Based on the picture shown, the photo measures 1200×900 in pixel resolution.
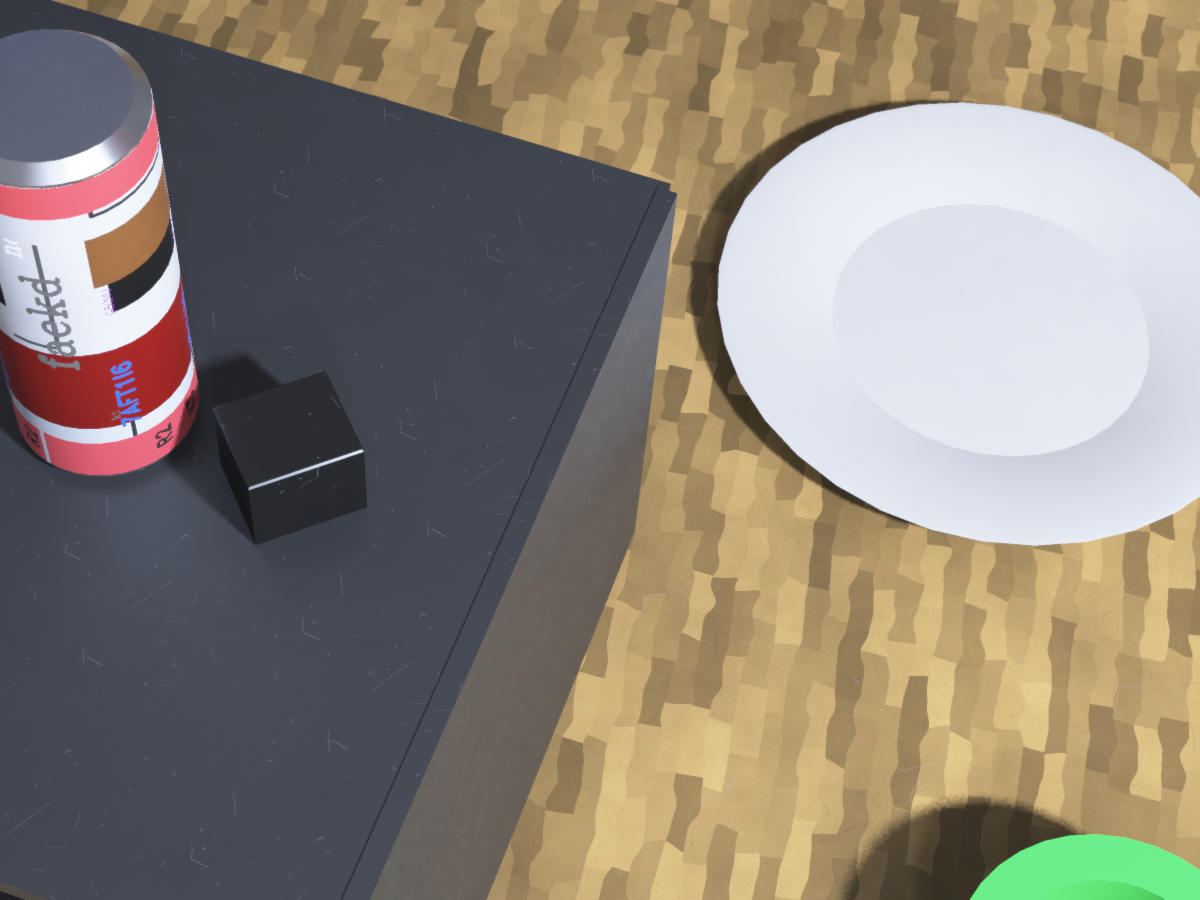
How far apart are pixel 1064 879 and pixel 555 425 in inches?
9.82

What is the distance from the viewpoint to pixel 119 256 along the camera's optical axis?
1.868 feet

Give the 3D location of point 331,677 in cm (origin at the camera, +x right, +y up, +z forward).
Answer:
(-7.4, -6.3, 61.3)

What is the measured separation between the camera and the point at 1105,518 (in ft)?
2.91

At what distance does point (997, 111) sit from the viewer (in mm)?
1008

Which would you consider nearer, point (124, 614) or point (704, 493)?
point (124, 614)

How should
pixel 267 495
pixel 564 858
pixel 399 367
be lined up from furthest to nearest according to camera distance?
pixel 564 858, pixel 399 367, pixel 267 495

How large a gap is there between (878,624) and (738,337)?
13.8cm

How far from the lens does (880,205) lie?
0.98 metres

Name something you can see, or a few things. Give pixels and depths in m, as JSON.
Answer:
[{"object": "can", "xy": [89, 259], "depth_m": 0.564}, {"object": "plate", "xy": [975, 321], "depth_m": 0.953}]

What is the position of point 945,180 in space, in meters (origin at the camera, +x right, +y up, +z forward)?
(0.154, 0.120, 0.993)

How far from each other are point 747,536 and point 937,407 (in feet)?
0.34

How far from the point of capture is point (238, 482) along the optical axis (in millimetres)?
626

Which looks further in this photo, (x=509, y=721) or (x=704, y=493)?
(x=704, y=493)

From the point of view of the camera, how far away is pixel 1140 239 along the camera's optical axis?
0.98m

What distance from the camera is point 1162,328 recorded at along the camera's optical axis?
95.4cm

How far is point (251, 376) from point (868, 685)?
11.78 inches

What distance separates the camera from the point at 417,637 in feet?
2.04
